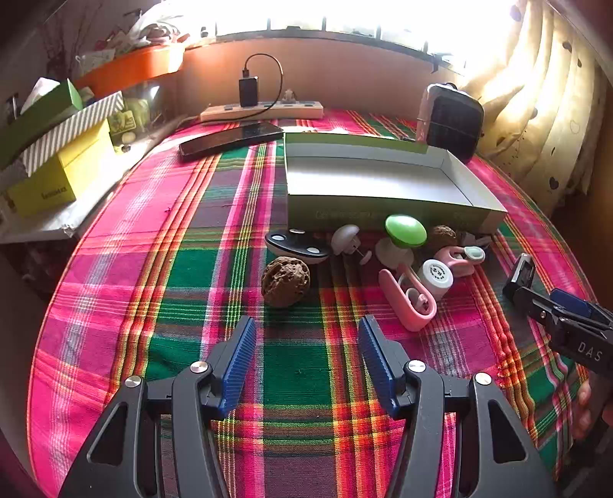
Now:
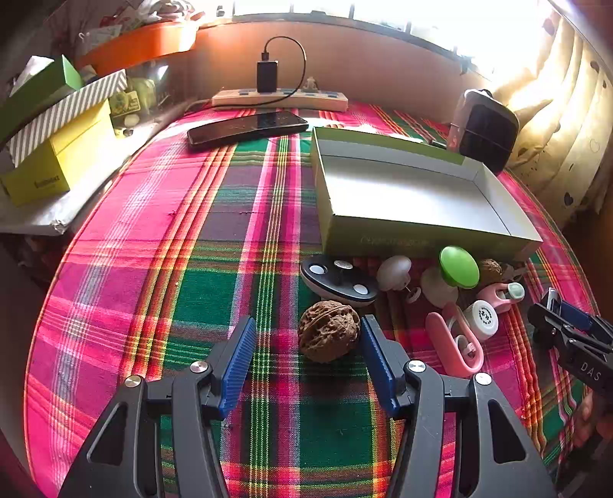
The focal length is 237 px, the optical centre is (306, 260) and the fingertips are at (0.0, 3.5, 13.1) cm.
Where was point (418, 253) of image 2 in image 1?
[373, 225]
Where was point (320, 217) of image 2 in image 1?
[286, 203]
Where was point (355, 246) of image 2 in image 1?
[312, 221]
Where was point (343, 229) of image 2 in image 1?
[298, 206]
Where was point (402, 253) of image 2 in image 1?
[353, 223]
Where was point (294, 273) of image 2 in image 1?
[264, 246]
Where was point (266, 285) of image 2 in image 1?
[240, 256]
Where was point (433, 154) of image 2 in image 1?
[398, 147]
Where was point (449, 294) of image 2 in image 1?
[402, 256]
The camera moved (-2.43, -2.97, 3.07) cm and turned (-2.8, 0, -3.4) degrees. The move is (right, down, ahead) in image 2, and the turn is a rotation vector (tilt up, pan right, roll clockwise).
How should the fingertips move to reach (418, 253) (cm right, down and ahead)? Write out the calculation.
In image 1: (373, 225)
Lens distortion: too large to triangulate
Depth by eye ~ 15.7 cm
Right of the camera ~ 8.1 cm
Down from the camera ~ -0.5 cm
Offset = (right, down, depth) - fingertips = (8.1, -0.5, 15.7) - (0.0, 3.5, 13.1) = (8.1, -4.0, 2.6) cm
Between the fingers? no
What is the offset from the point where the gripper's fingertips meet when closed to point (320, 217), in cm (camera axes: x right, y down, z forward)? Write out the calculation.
In image 1: (286, 203)
Lens distortion: small
Corrected for the turn = (286, 203) rotated by (2.8, 0, 3.4) degrees = (290, 189)
Disparity in x = 290 - 320 = -30 px
Pixels from centre = 290 - 306 = -16 px
Depth = (focal length * move right - pixels from centre * move ahead) / disparity = (237 * (-2.43) - (-16) * 3.07) / (-30) = (-575.91 - (-49.12)) / (-30) = -526.79 / (-30) = 17.6 cm
Right of the camera = (x - centre x) * depth / focal length = (320 - 306) * 17.6 / 237 = 1.0 cm
Down from the camera = (y - centre y) * depth / focal length = (217 - 260) * 17.6 / 237 = -3.2 cm
Offset = (right, down, depth) - fingertips = (1.0, -3.2, 17.6) - (0.0, 3.5, 13.1) = (1.0, -6.7, 4.5) cm
Between the fingers? no
